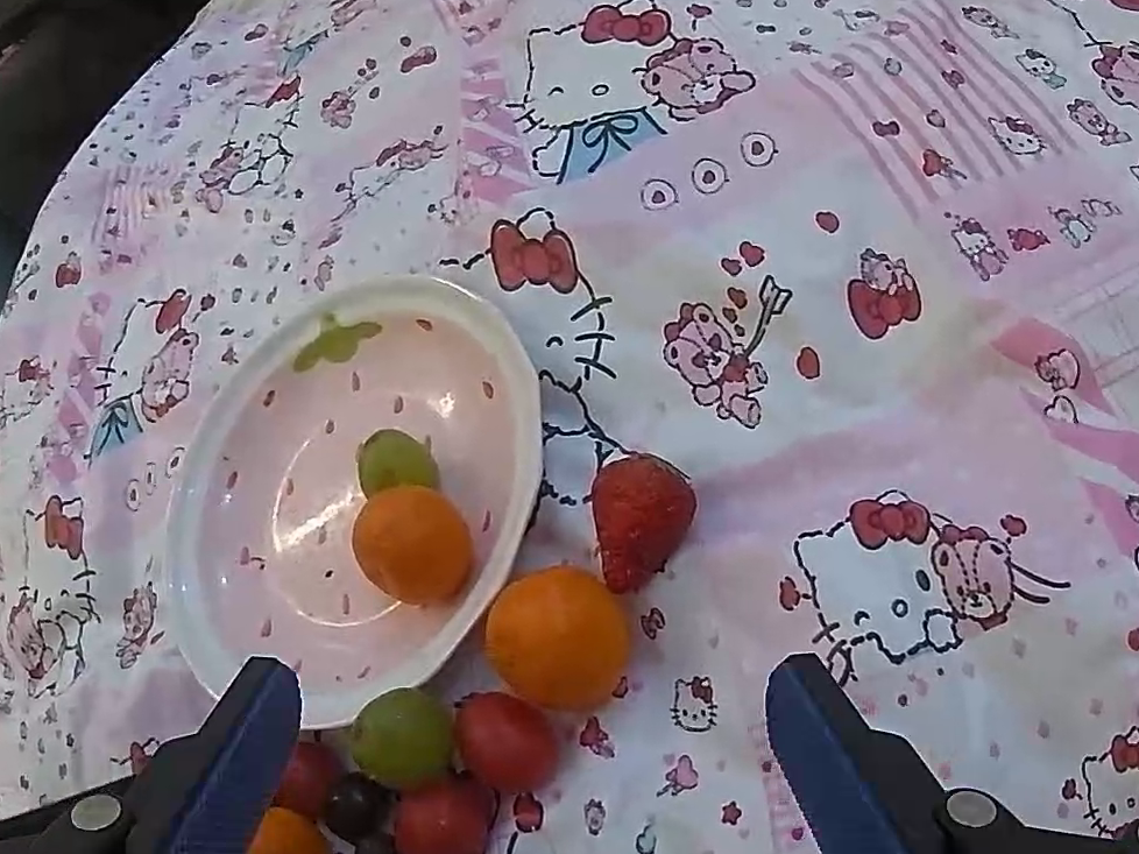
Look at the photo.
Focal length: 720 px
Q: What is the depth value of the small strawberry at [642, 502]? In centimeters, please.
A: Approximately 20.8 cm
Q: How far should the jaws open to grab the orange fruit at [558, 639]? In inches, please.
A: Approximately 1.7 in
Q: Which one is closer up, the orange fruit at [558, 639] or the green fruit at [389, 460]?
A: The orange fruit
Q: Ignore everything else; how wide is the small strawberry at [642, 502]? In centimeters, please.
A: Approximately 3.0 cm
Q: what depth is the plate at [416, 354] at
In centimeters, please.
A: Approximately 31.2 cm
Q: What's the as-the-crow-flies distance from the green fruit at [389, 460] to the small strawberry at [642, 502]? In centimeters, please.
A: Approximately 10.5 cm
